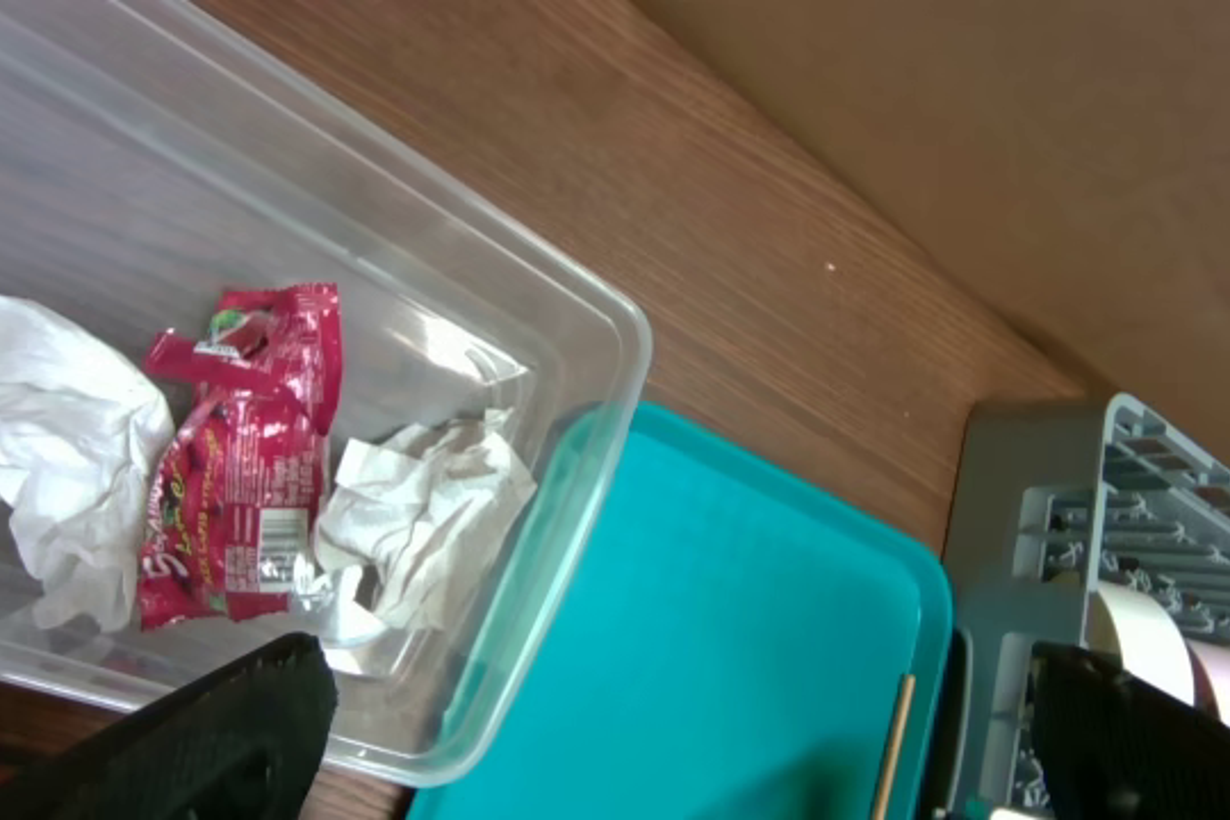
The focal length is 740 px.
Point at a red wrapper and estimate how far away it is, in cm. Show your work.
Location: (240, 481)
Endpoints: (236, 619), (246, 293)
Span in pixels = sqrt((246 - 236)^2 + (619 - 293)^2) = 326 px
Real span: about 12.4 cm
Depth = focal length * real span / span in pixels = 740 * 12.4 / 326 = 28.1 cm
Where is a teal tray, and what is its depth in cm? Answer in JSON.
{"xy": [757, 607], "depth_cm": 43.0}
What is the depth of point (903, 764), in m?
0.467
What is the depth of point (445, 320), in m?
0.357
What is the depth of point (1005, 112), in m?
0.411
